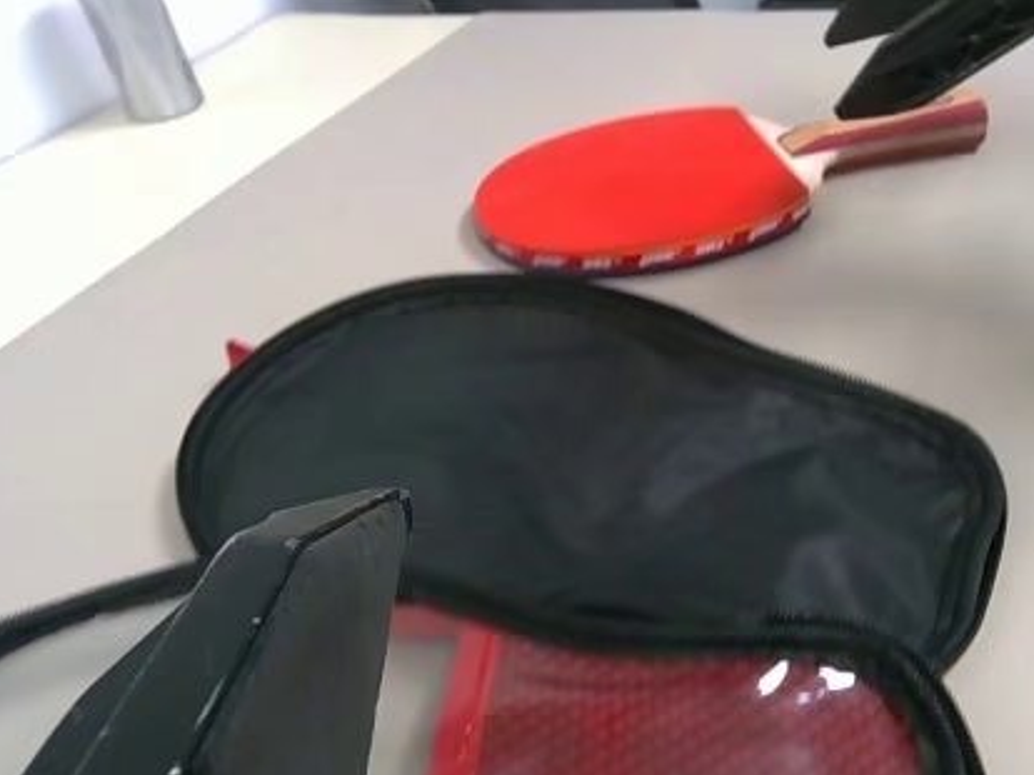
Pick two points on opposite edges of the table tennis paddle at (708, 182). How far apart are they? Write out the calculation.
True size ≈ 24.3 cm
Opposite edges: (475, 219), (979, 141)
Size in the image = √((979 − 475)² + (219 − 141)²) = 510 px
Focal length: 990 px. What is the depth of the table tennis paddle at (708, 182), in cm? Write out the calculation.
Depth = focal length × true size ÷ size in the image = 990 × 24.3 ÷ 510 = 47.2 cm
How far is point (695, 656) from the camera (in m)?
0.22
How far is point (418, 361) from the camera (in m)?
0.36
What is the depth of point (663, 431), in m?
0.32
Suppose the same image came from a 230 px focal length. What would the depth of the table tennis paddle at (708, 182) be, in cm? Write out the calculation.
Depth = focal length × true size ÷ size in the image = 230 × 24.3 ÷ 510 = 11.0 cm
